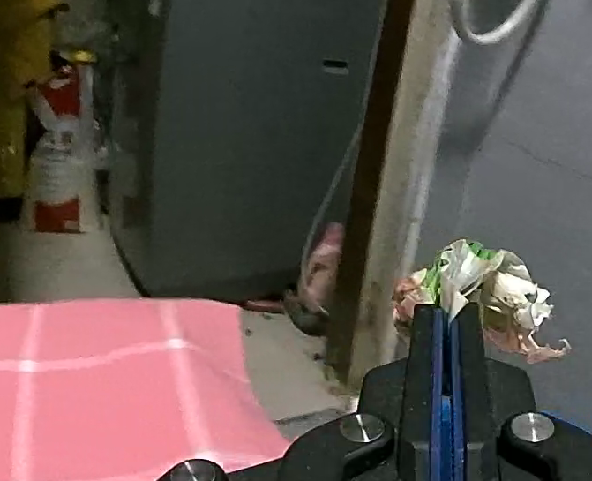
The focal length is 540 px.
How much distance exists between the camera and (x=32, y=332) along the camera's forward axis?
0.353 m

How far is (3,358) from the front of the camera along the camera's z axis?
1.053 ft

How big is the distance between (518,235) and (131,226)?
2.920ft

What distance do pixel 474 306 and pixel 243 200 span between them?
3.545 feet

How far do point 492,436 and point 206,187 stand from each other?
1081 mm

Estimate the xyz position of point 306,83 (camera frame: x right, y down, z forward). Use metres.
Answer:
(0.016, -0.334, 1.134)

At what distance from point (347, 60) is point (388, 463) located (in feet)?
3.839

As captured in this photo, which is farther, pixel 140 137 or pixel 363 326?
pixel 140 137

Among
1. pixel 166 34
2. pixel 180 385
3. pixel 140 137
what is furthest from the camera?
pixel 140 137

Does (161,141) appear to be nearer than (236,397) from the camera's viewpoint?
No

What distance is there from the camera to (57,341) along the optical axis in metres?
0.348

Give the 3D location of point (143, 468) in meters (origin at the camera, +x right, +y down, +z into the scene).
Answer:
(-0.085, 0.117, 0.258)

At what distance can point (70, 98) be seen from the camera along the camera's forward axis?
141.9 cm

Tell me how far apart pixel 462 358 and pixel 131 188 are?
1.229m

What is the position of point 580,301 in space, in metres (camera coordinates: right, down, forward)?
(0.409, 0.098, 0.712)

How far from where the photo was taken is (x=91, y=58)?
1503 millimetres

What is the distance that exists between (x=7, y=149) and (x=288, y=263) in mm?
902

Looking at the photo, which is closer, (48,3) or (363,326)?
(363,326)

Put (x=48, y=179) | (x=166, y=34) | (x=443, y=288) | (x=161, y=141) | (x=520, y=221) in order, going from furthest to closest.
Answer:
(x=48, y=179)
(x=161, y=141)
(x=166, y=34)
(x=520, y=221)
(x=443, y=288)

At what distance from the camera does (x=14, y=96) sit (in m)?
1.362

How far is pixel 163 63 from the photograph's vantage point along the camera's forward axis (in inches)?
38.13

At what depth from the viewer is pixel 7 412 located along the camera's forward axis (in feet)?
0.921

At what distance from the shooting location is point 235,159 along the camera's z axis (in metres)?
1.131
